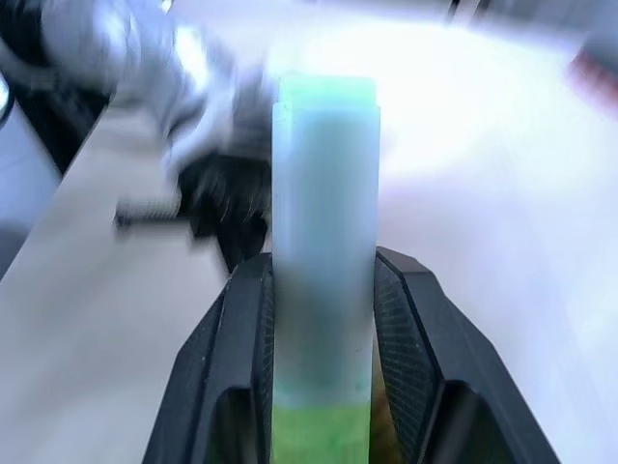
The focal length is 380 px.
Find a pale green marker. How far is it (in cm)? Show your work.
Position in the image: (324, 116)
Edge pixels: (274, 269), (371, 269)
Size in pixels = 371 − 274 = 97 px
Real size ≈ 2.3 cm
Depth = focal length × real size ÷ size in pixels = 380 × 2.3 ÷ 97 = 9.0 cm
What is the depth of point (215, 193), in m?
0.193
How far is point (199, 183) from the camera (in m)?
0.193
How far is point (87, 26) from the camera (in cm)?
22.0
